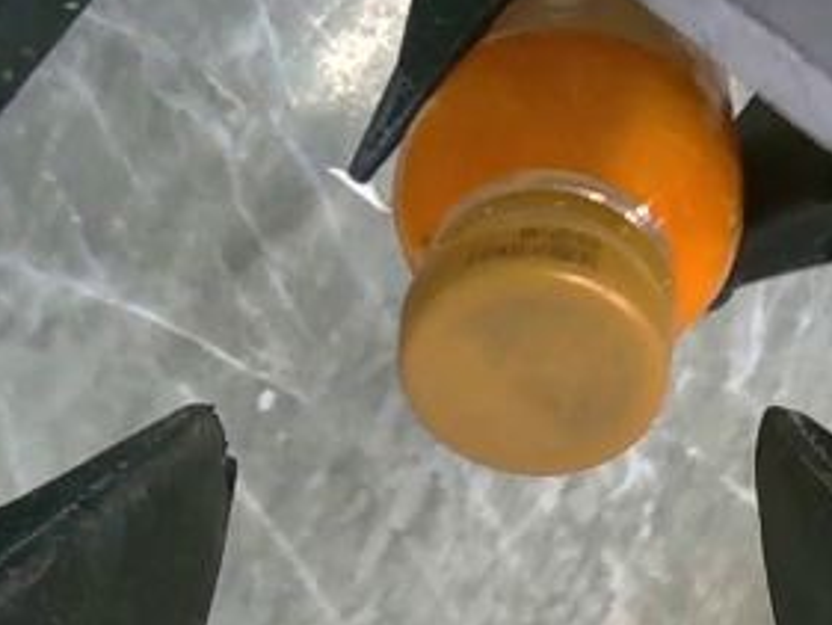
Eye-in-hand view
Q1. Relative to the bottle @ (569, 173), is the camera's pointing error a leftward one?
A1. Yes.

Q2. Suppose the image is cut down the middle and the two halves trade places. Would the bottle @ (569, 173) then sit in the left-hand half?
A2. Yes.

